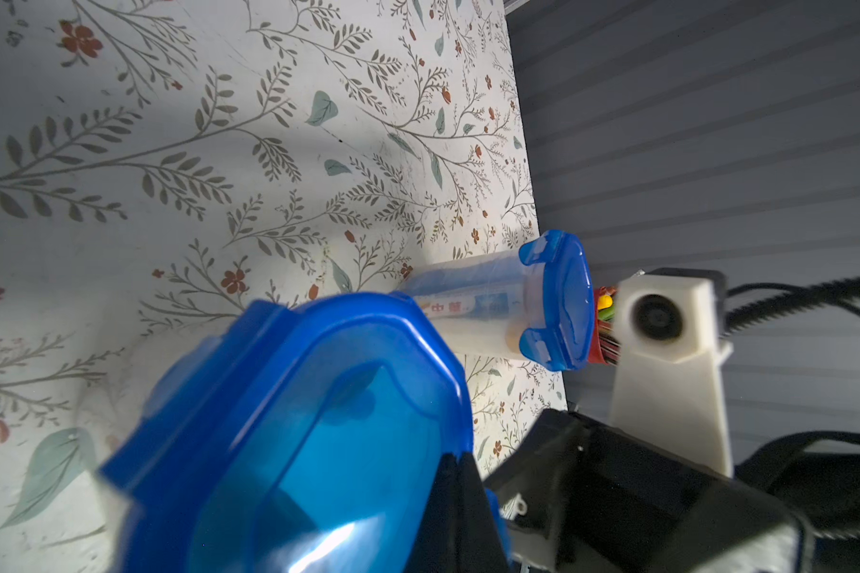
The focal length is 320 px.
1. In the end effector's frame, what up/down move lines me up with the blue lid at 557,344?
28mm down.
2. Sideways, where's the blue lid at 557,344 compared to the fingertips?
63mm to the right.
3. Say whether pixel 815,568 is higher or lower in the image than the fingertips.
Lower.
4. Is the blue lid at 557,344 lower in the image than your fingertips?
No.
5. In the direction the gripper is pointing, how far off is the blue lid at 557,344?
94mm.
